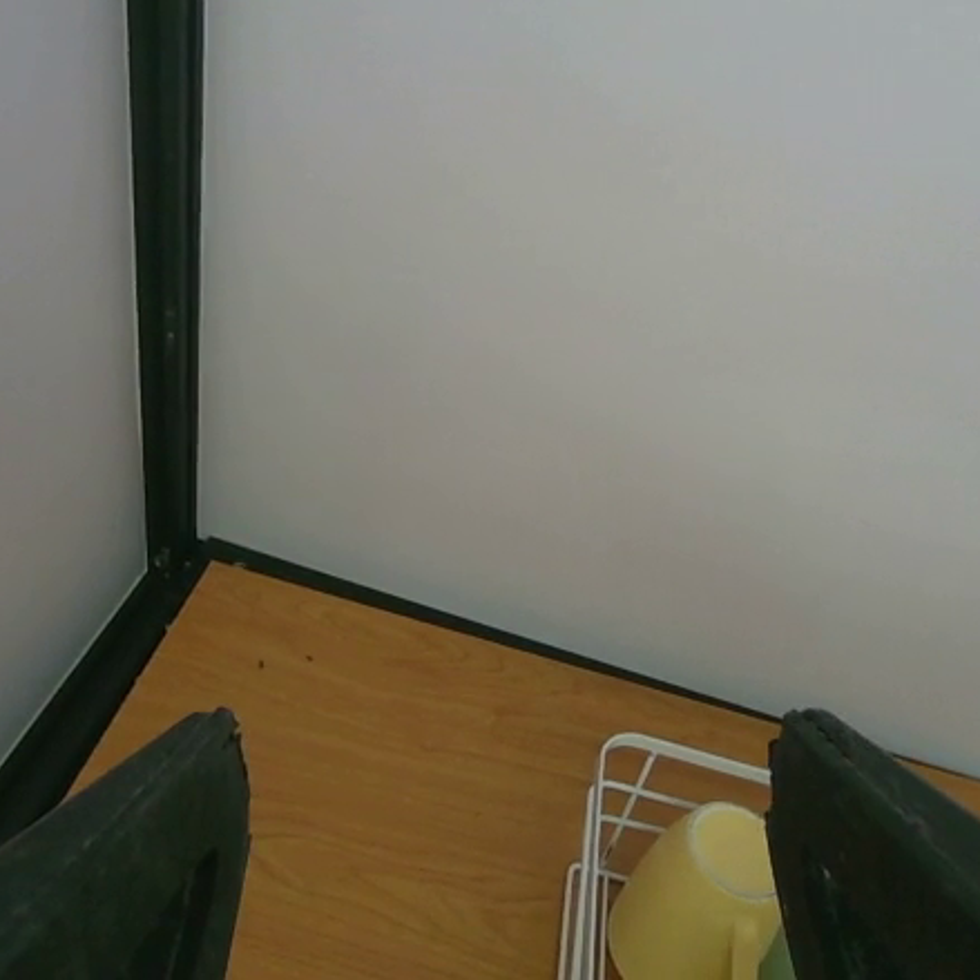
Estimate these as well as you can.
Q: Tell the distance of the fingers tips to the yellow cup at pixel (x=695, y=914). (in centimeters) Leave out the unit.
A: 41.4
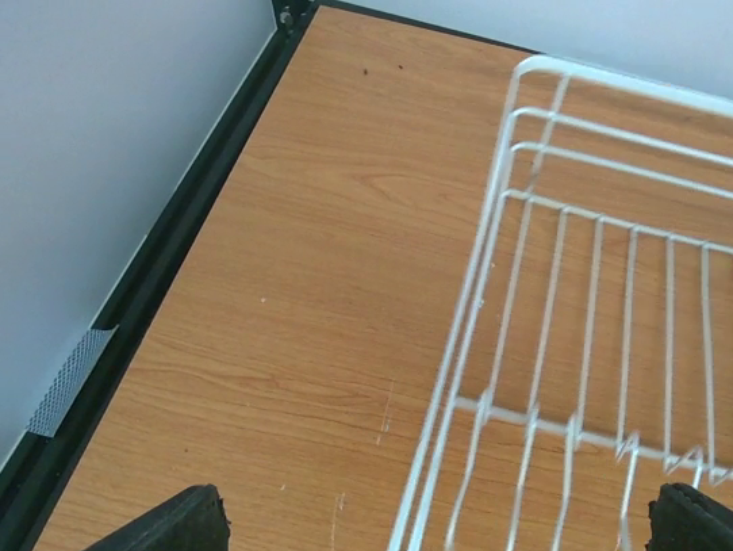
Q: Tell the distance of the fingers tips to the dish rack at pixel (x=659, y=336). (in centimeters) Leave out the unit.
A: 35.0
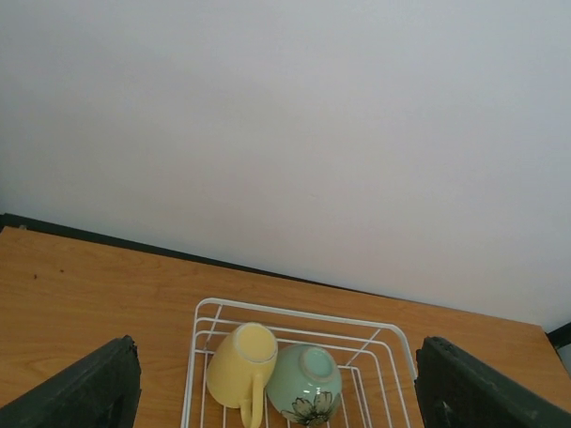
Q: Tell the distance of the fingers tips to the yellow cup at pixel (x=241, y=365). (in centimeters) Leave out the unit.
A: 36.6
